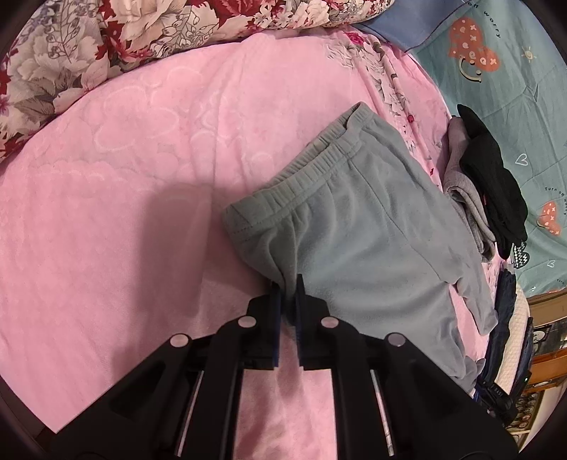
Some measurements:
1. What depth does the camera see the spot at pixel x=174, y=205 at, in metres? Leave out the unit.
0.112
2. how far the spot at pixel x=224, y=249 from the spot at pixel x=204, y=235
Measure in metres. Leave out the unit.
0.014
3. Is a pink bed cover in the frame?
Yes
